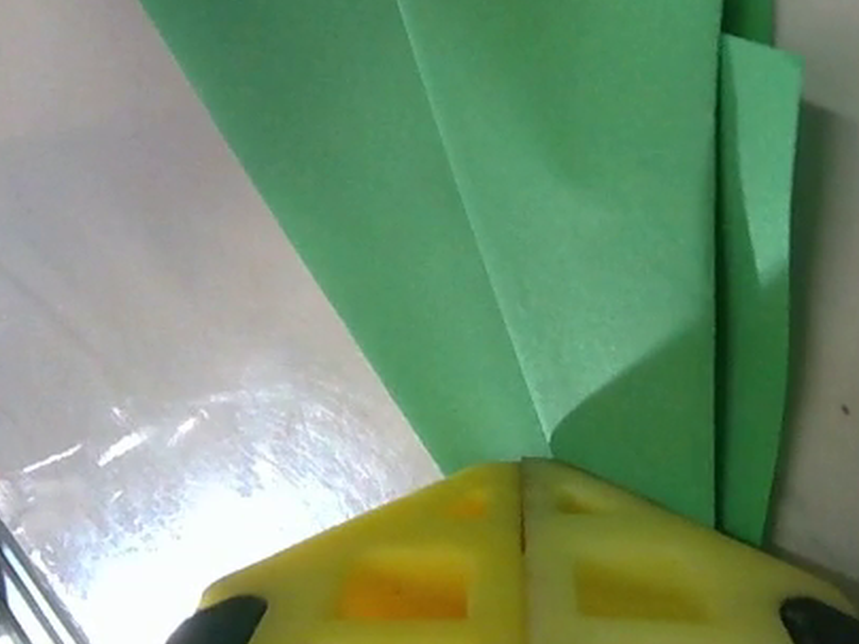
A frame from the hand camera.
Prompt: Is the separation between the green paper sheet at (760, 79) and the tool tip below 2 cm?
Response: No

